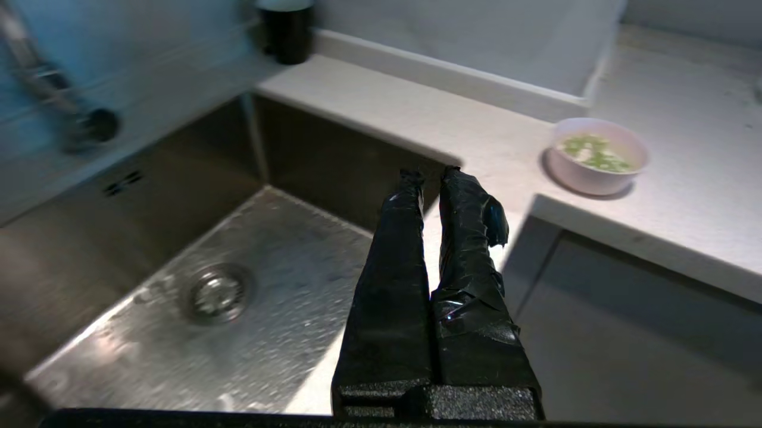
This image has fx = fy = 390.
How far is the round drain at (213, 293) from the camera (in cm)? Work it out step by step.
Real size ≈ 10.1 cm
Endpoints: (183, 298), (251, 289)
Size in the image = √((251 - 183)² + (298 - 289)²) = 69 px
Depth = focal length × real size / size in the image = 390 × 10.1 / 69 = 57.1 cm
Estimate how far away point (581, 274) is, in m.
0.540
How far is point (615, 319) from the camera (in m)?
0.561
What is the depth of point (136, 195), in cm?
54.0
